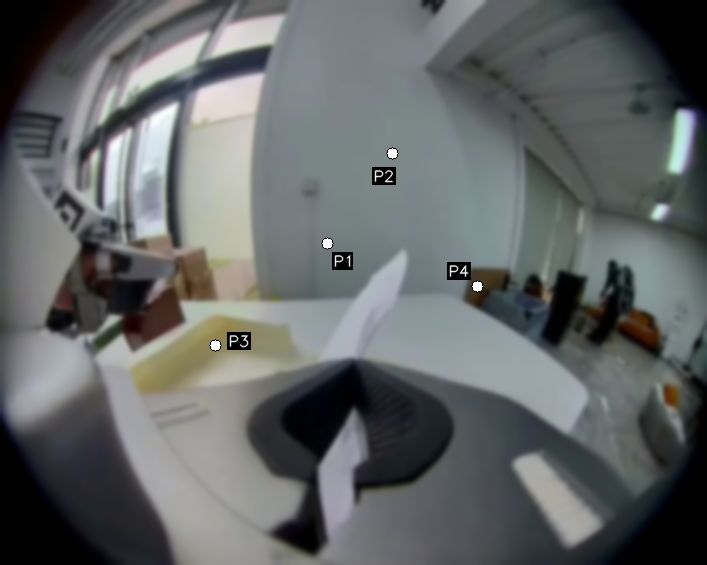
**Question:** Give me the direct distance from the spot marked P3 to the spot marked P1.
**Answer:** 85.3cm

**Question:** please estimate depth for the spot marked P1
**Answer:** 104.6cm

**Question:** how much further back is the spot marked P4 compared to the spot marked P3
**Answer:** 106.6cm

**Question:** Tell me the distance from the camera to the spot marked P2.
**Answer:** 93.0cm

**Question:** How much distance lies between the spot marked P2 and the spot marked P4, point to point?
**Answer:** 133.4cm

